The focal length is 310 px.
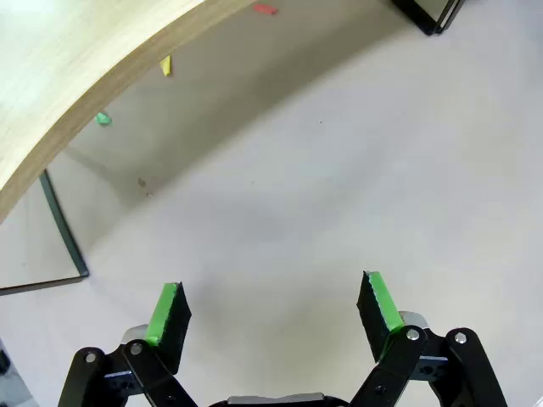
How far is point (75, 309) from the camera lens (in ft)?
0.827

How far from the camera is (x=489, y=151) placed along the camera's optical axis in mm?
222

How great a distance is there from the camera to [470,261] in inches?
8.60

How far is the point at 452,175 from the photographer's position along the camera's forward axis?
0.225 meters

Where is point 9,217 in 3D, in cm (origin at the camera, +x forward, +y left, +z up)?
(26.8, 30.9, -1.1)

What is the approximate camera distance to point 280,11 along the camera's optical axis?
24.9 cm

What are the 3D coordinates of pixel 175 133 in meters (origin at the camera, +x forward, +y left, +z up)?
(0.251, 0.083, 0.064)

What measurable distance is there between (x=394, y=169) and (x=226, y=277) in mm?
159

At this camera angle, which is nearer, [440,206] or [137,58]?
[137,58]

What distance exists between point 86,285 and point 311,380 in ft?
0.733

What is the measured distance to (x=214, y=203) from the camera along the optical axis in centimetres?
24.4

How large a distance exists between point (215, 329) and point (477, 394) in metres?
0.210

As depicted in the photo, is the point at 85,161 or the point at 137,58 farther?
the point at 85,161

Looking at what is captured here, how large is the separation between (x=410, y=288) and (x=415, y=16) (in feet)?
0.821

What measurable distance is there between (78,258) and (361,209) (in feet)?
0.851

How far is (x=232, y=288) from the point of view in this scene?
0.238 metres

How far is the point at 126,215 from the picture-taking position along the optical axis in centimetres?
25.1

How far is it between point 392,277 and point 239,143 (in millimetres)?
162

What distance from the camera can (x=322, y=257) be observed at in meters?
0.232

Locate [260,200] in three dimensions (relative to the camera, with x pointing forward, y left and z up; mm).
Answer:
(240, 9, 6)

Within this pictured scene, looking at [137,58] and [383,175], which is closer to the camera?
[137,58]
